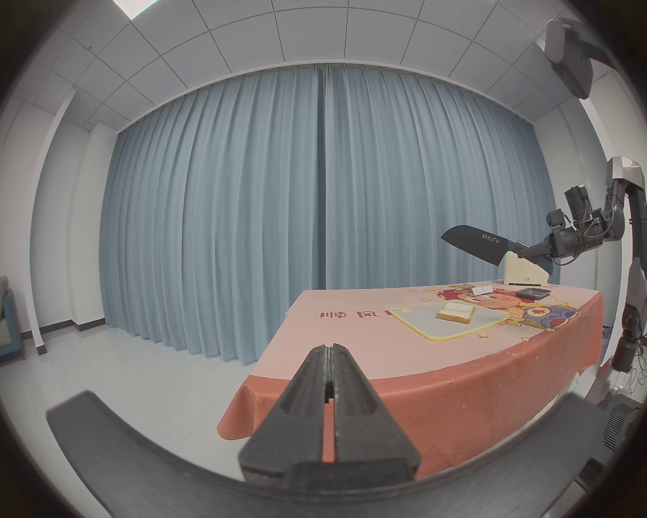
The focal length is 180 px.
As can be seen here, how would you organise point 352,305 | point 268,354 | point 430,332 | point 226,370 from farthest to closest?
point 226,370 > point 352,305 > point 430,332 > point 268,354

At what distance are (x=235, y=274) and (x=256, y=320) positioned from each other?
383 mm

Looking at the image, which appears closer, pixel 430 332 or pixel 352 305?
pixel 430 332

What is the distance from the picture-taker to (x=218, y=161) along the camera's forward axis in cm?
121.4

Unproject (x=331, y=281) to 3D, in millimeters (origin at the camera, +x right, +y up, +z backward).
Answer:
(56, -170, -1197)

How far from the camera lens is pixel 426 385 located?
15.7 cm

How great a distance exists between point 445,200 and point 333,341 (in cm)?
149.3

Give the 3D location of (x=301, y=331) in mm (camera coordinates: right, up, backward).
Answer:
(-42, -147, -330)

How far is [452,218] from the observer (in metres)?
1.218

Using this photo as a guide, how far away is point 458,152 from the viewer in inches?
48.57

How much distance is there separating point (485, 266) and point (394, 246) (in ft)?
3.066

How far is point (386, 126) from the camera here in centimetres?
125.2

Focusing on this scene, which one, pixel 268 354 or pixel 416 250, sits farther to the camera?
pixel 416 250

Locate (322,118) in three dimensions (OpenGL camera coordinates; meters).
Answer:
(-0.008, 1.151, -1.245)

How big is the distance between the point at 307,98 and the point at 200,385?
239.6 cm

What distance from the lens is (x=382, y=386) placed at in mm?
168

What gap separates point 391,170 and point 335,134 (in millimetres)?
524

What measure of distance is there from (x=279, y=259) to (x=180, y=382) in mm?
1160

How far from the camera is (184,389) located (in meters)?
0.791

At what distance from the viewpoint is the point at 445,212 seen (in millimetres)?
1238

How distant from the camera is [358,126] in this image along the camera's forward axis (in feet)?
4.086

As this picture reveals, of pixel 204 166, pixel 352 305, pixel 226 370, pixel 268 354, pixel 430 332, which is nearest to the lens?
pixel 268 354
